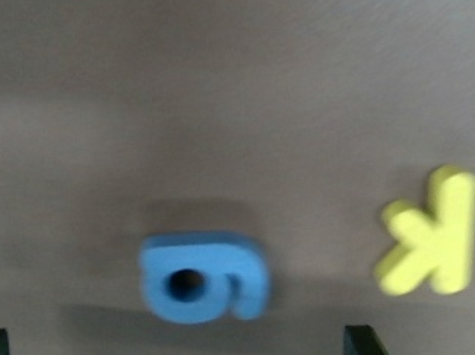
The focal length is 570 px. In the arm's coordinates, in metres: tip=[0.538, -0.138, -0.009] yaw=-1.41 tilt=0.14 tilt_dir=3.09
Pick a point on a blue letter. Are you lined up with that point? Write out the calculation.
Blue letter: at (200, 281)
Going straight down, the gripper lands at: (178, 335)
Error right in the image: about 0.007 m
Error up in the image: about 0.020 m
Image right, in the arm's axes = (cos(yaw), sin(yaw)) = (cos(-1.41), sin(-1.41)) = (0.160, -0.987)
Image up, in the arm's axes = (-sin(yaw), cos(yaw)) = (0.987, 0.160)
Move = error right * image right + error up * image up = 0.007 * (0.160, -0.987) + 0.020 * (0.987, 0.160) = (0.021, -0.004) m
Target = tip + move = (0.538, -0.138) + (0.021, -0.004) = (0.559, -0.142) m
Distance to move = sqrt(0.021^2 + (-0.004)^2) = 0.021 m
Lined up (within 0.02 m)? 0.021 >= 0.02, so no
